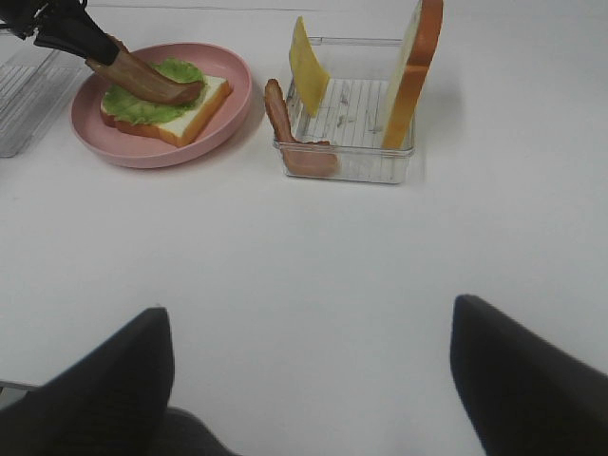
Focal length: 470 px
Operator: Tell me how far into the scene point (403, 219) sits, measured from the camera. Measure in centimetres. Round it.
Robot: 44 centimetres, roughly.
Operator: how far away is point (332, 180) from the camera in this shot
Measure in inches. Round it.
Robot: Roughly 19 inches.
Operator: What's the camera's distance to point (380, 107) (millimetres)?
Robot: Somewhere near 545 millimetres.
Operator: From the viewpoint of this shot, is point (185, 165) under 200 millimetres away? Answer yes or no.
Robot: No
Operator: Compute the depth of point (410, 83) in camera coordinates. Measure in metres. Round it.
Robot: Depth: 0.42 metres.
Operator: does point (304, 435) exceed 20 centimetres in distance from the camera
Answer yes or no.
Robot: Yes
